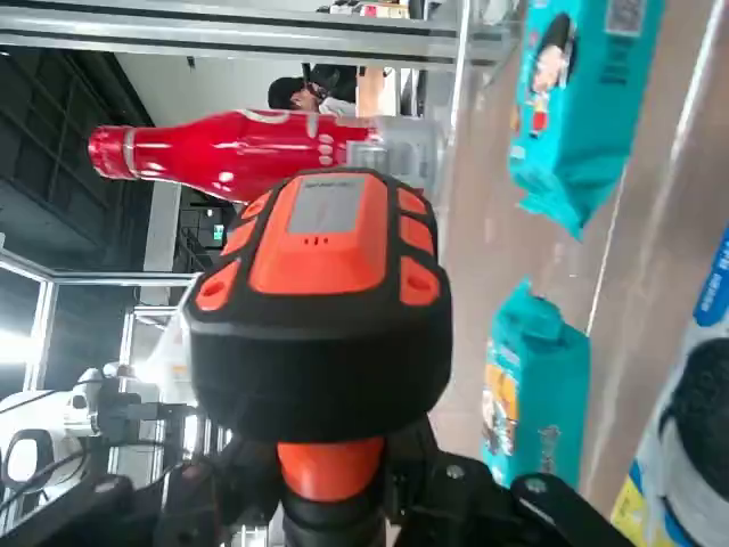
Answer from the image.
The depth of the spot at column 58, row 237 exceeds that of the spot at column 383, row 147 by 4.0 m.
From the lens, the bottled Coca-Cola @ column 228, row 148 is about 0.2 m away.
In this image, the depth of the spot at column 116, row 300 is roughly 4.9 m.
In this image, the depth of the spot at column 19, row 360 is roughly 2.9 m.
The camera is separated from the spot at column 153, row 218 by 5.6 m.
